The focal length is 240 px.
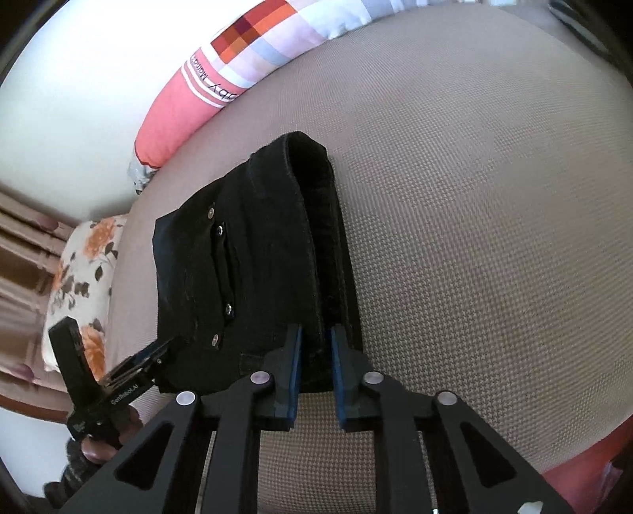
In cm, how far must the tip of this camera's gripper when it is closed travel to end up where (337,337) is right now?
2.3

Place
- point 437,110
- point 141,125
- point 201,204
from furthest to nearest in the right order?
point 141,125, point 201,204, point 437,110

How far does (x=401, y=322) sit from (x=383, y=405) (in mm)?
76

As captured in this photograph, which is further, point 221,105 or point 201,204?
point 221,105

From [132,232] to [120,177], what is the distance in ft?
1.023

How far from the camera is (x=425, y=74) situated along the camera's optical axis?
0.175 metres

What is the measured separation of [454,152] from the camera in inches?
5.64

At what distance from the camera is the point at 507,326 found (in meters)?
0.100

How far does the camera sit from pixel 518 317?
0.097 m

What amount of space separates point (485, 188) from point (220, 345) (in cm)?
23.0

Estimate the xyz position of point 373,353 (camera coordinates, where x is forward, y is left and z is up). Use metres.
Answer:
(0.138, -0.036, -0.051)

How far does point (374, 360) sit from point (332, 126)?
0.715 feet

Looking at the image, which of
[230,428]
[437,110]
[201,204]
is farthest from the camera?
[201,204]

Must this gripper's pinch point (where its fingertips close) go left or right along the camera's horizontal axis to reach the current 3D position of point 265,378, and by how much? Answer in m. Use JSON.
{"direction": "left", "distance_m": 0.019}

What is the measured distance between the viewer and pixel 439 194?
14.3 centimetres

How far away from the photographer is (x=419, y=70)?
18.1 centimetres

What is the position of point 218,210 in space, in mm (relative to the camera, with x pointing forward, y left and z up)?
(190, 81, 49)

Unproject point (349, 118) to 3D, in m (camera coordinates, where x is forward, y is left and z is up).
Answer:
(0.210, -0.035, 0.151)

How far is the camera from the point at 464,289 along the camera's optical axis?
12.0 cm

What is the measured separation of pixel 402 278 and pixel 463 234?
1.90 inches

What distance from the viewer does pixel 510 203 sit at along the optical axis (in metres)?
0.114

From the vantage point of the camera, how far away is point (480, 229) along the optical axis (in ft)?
0.403

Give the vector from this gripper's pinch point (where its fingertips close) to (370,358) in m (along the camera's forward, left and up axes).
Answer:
(0.009, -0.033, -0.018)

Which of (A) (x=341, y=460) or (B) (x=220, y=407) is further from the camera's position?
(A) (x=341, y=460)

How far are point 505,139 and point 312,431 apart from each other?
0.253 metres

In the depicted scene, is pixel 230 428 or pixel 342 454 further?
pixel 342 454

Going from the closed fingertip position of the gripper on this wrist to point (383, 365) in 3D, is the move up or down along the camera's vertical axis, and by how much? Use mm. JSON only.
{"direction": "down", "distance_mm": 21}
